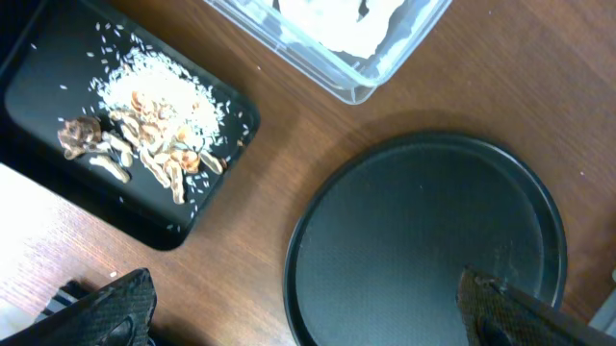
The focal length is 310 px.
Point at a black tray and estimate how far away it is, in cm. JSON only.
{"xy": [435, 206], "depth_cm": 39.3}
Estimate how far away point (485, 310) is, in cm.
8.2
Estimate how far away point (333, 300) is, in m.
0.389
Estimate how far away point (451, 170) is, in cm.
38.9
